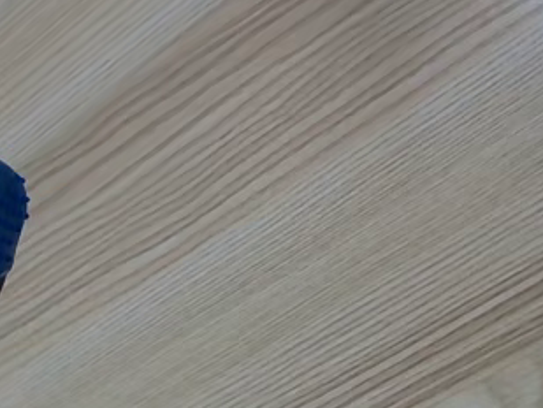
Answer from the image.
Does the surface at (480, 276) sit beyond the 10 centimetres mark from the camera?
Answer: Yep
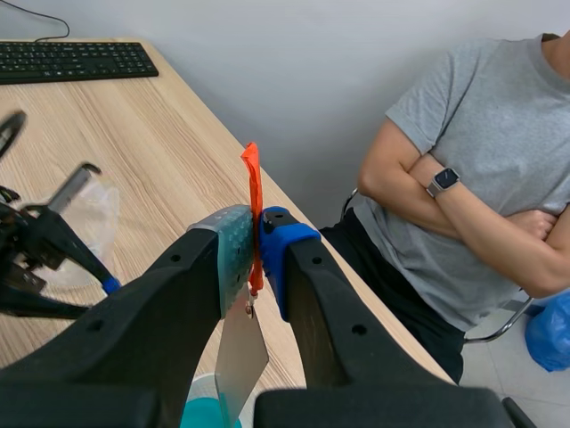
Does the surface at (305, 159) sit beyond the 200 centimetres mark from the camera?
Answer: Nope
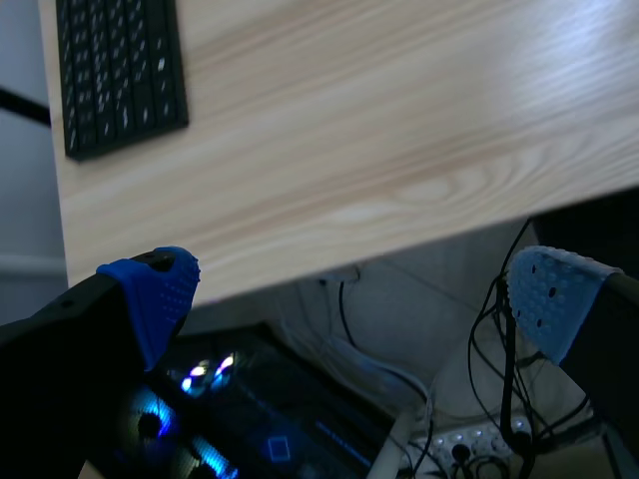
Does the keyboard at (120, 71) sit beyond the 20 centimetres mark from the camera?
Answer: Yep
